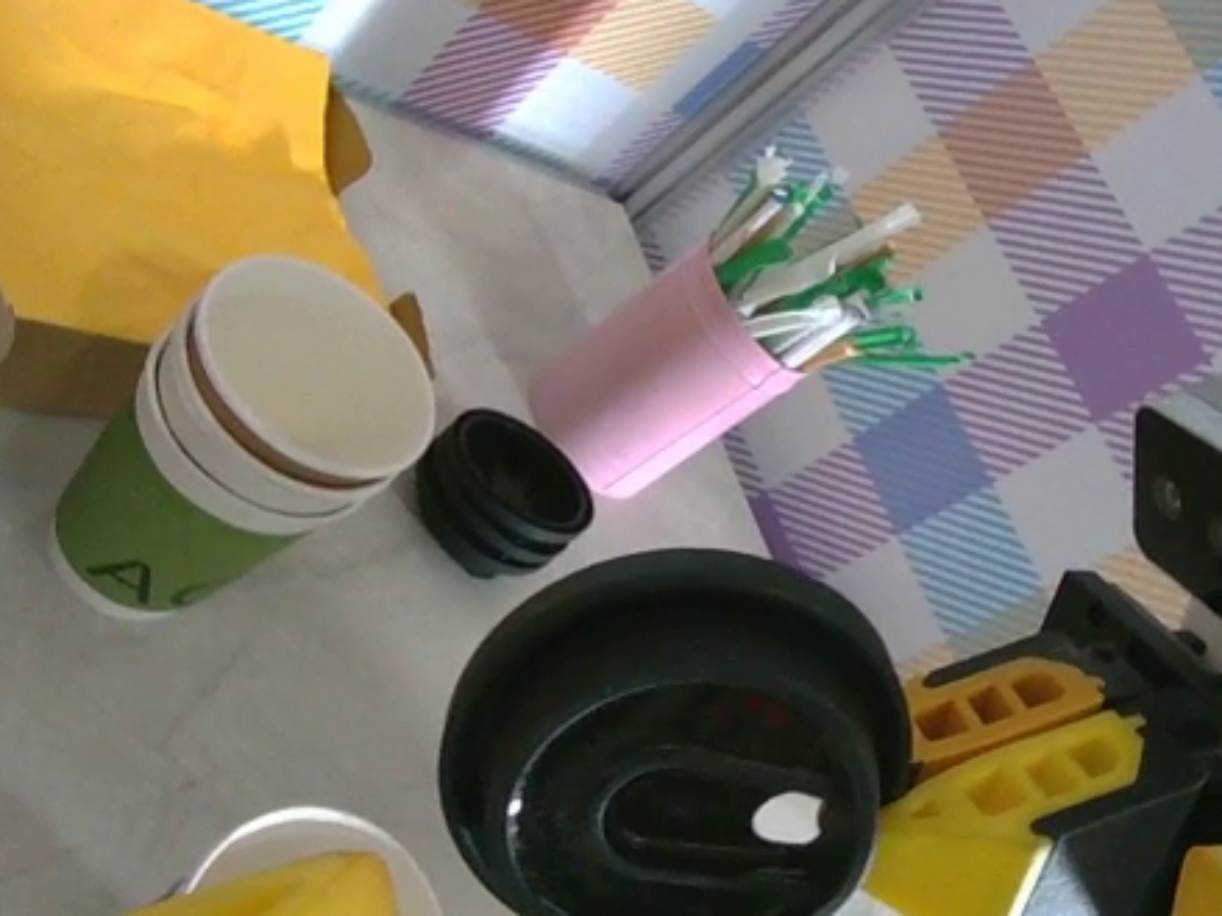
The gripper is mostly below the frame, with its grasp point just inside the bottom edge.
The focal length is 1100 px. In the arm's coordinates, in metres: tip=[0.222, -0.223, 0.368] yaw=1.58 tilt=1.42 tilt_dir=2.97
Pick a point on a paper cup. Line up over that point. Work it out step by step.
Paper cup: pixel (279, 839)
Spot straight below the gripper: below the picture
Offset right in the picture ~ 0.055 m
Offset up in the picture ~ 0.135 m
Picture right, in the arm's axes = (cos(yaw), sin(yaw)) = (cos(1.58), sin(1.58)) = (-0.009, 1.000)
Picture up, in the arm's axes = (-sin(yaw), cos(yaw)) = (-1.000, -0.009)
Move = offset right * picture right + offset up * picture up = 0.055 * (-0.009, 1.000) + 0.135 * (-1.000, -0.009) = (-0.135, 0.054) m
Goal = tip + move = (0.222, -0.223) + (-0.135, 0.054) = (0.087, -0.169) m
Distance to move = sqrt((-0.135)**2 + 0.054**2) = 0.145 m
Lined up already (within 0.02 m)? 0.145 >= 0.02, so no
